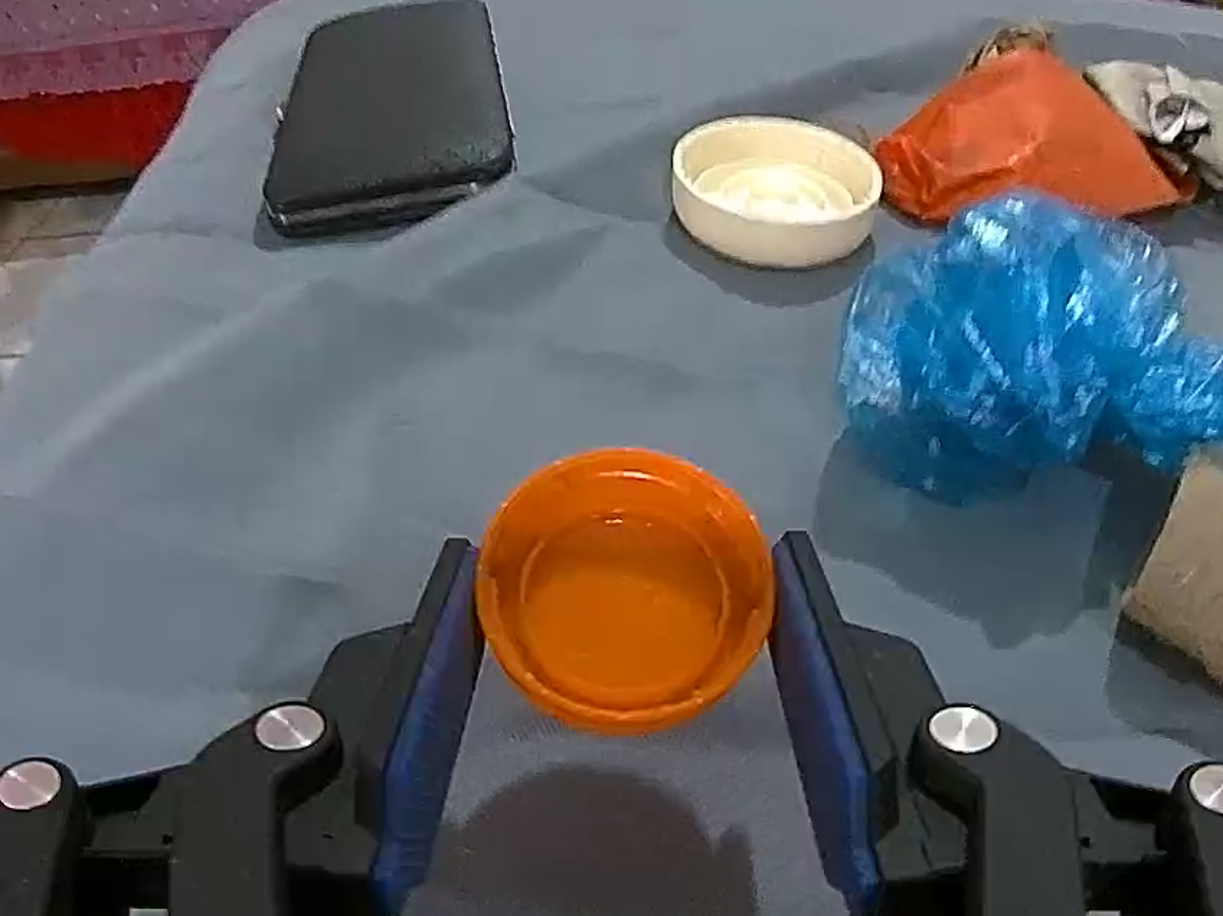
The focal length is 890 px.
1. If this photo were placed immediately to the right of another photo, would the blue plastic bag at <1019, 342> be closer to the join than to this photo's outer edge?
No
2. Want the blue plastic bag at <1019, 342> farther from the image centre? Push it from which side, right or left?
Left
